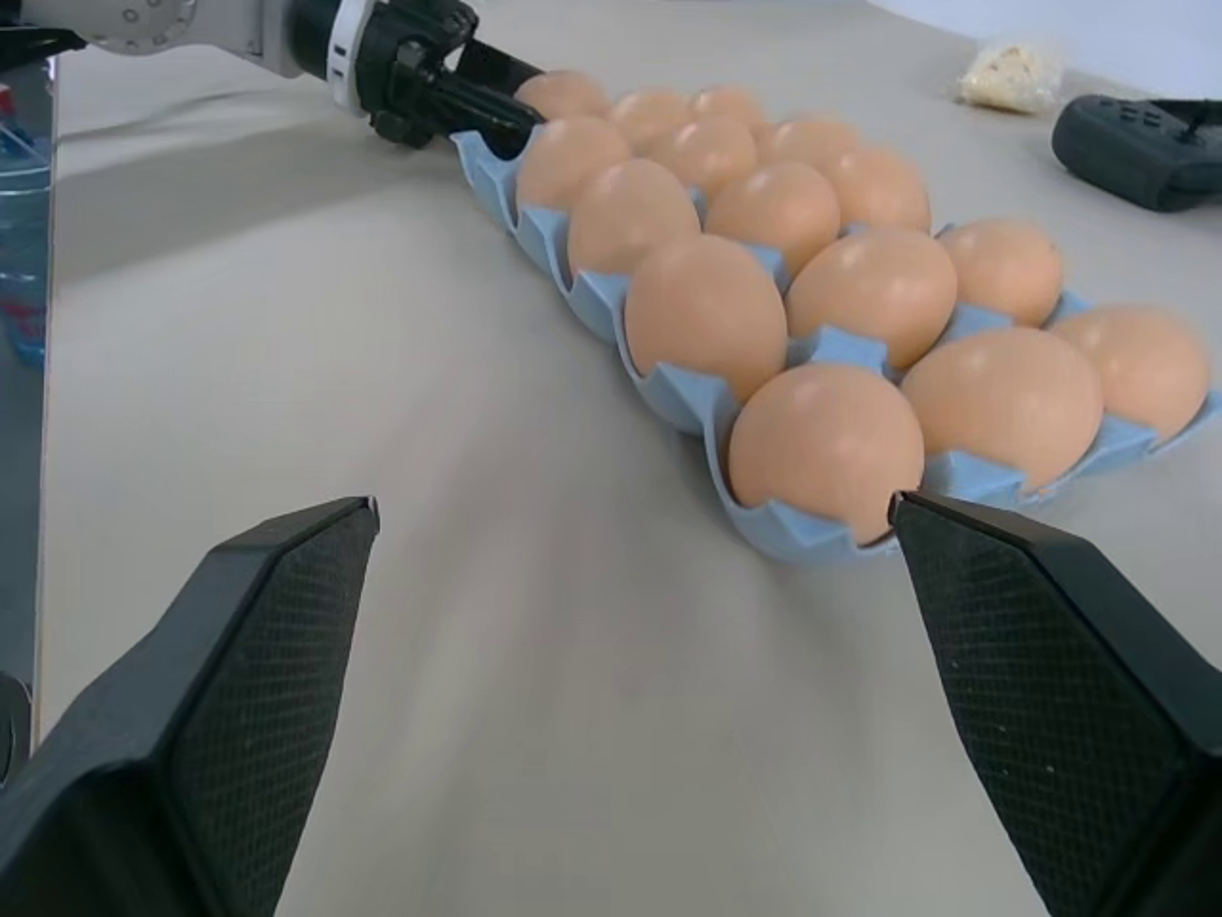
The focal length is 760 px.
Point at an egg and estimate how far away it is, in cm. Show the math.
Location: (825, 440)
Endpoints: (740, 416), (921, 475)
Span in pixels = sqrt((921 - 740)**2 + (475 - 416)**2) = 190 px
Actual span ~ 4.0 cm
Distance from the camera = focal length * actual span / span in pixels = 760 * 4.0 / 190 = 16.0 cm
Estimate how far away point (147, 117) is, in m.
0.364
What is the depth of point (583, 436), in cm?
21.9
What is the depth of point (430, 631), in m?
0.164
